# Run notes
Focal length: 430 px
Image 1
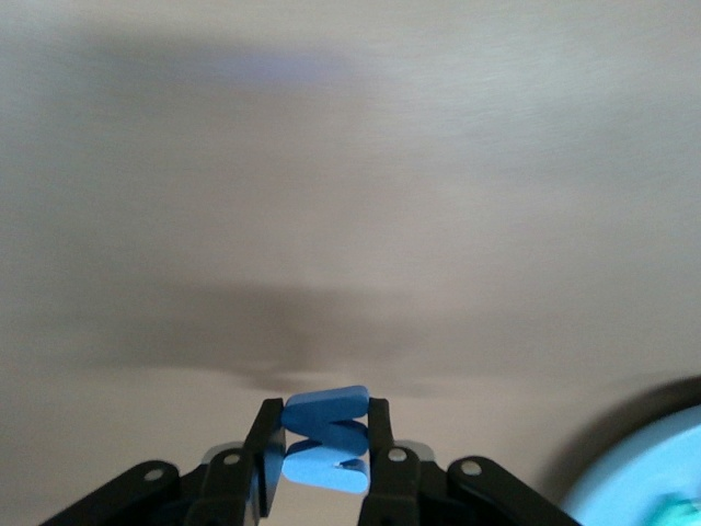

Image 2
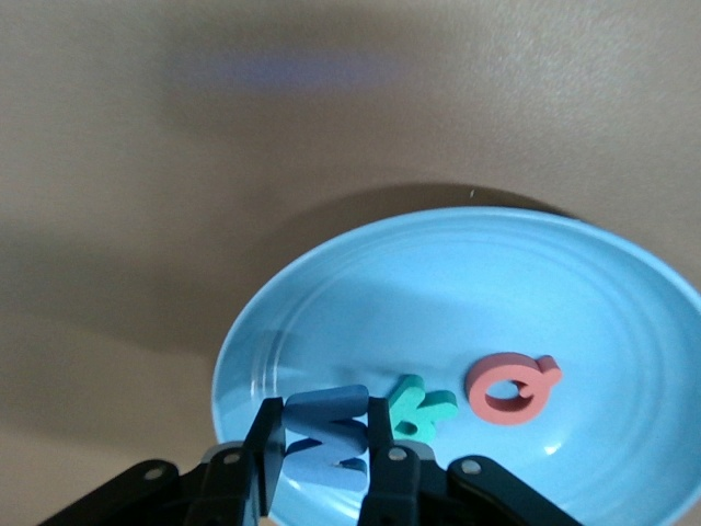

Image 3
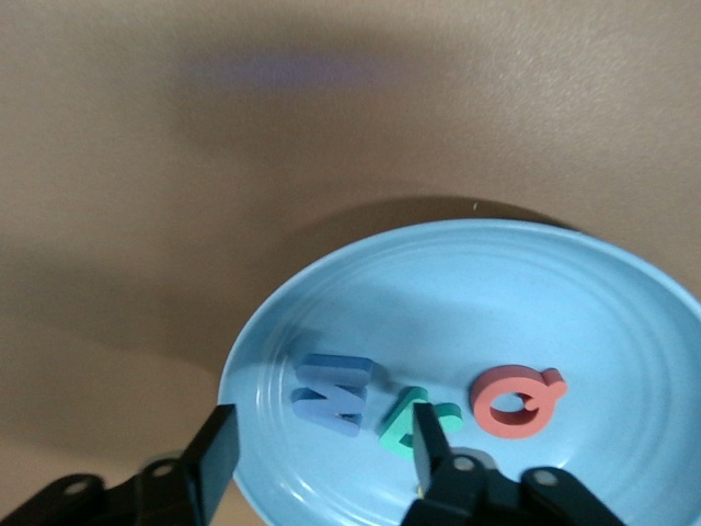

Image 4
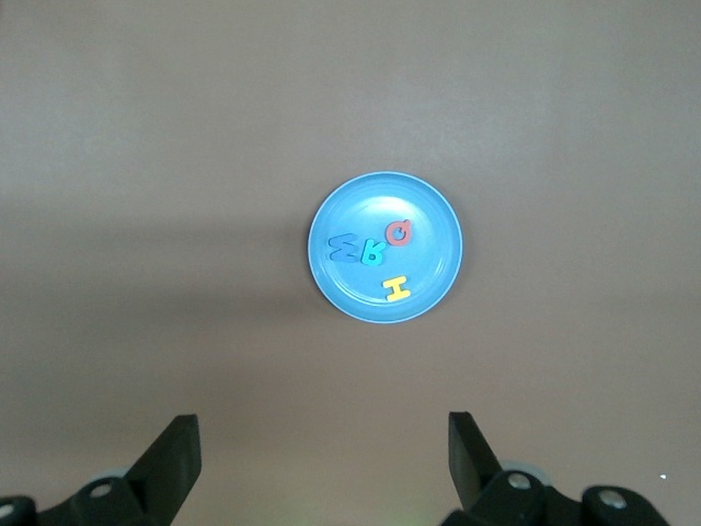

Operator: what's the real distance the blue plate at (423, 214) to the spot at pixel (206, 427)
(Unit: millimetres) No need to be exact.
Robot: 442mm
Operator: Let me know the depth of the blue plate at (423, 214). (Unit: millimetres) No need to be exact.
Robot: 552mm
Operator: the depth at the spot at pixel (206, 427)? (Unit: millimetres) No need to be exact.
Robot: 626mm
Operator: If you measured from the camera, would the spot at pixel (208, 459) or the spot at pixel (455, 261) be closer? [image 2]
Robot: the spot at pixel (208, 459)
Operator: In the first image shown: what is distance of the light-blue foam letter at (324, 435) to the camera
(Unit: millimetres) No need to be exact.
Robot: 148mm
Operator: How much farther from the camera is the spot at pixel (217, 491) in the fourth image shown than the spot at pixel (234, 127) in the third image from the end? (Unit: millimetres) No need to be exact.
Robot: 502mm
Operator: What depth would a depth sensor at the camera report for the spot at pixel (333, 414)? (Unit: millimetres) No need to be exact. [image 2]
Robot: 147mm
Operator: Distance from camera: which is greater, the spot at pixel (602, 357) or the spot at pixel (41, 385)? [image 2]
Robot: the spot at pixel (41, 385)
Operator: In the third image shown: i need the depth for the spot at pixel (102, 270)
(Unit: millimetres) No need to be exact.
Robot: 179mm
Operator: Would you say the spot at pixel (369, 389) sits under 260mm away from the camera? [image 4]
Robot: no
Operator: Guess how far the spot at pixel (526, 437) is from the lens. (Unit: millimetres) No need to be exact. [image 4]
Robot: 619mm
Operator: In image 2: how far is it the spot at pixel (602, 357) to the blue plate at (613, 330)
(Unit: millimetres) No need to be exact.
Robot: 14mm
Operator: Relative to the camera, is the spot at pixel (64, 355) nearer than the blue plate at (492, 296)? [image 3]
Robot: no
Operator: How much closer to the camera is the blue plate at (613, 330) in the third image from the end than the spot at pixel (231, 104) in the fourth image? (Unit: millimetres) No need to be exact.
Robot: 373mm
